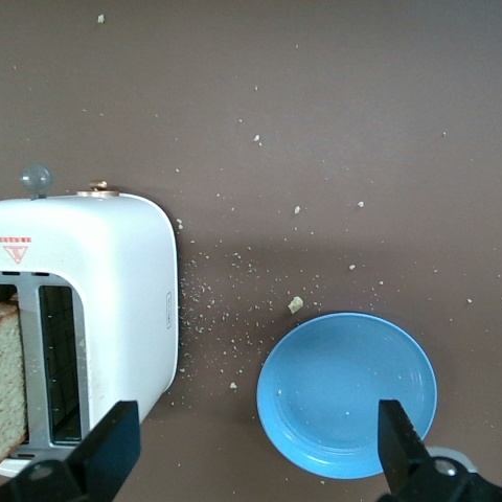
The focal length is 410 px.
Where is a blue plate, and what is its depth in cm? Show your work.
Pixel: (344, 392)
Endpoints: (277, 449), (413, 339)
Size in pixels = √((413 - 277)² + (449 - 339)²) = 175 px
True size ≈ 19.7 cm
Depth = focal length · true size / size in pixels = 410 · 19.7 / 175 = 46.2 cm
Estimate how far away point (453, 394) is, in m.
0.47
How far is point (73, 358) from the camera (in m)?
0.35
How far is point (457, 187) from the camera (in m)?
0.43
